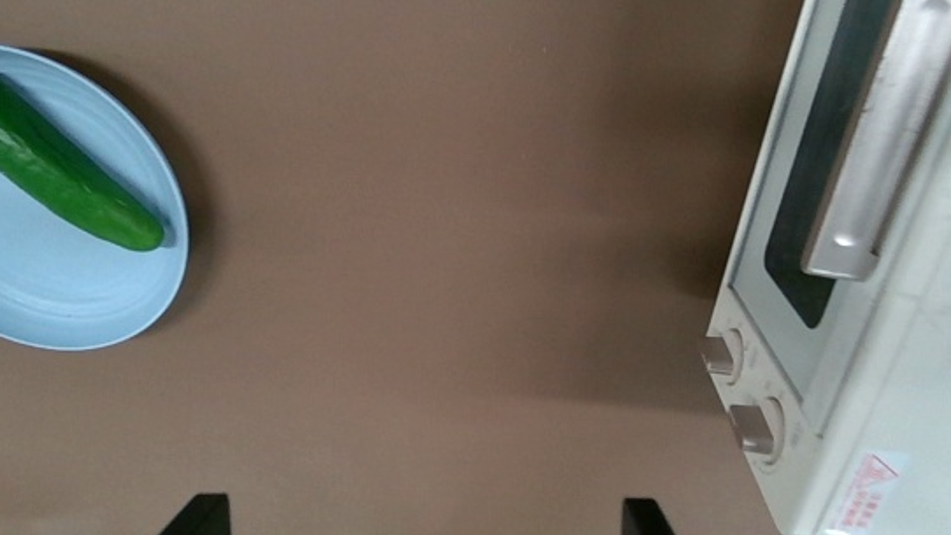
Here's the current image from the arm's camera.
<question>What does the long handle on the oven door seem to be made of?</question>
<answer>Shiny metal or metallic plastic</answer>
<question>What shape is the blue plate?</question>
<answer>Round</answer>
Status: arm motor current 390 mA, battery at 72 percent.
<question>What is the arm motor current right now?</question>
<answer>The arm motor current is 390 mA.</answer>
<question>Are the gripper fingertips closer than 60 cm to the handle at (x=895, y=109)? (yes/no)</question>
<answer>Yes</answer>
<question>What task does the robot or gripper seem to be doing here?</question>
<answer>It may be getting ready to move the green vegetable from the plate to the small oven.</answer>
